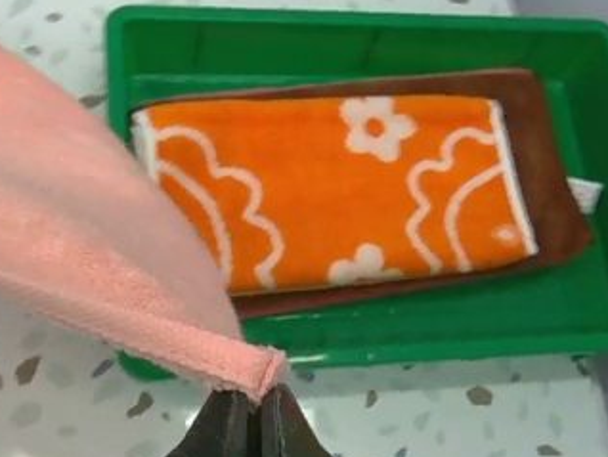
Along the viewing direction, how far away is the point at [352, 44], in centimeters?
The point at [352, 44] sits about 55.1cm away.
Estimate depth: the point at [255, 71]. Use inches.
22.0in, roughly.
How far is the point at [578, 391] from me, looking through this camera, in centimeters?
I'd say 53.0cm.
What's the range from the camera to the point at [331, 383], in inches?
Maybe 19.4in.
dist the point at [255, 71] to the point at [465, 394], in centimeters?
About 27.3cm, straight-line.
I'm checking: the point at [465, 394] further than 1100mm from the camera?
no
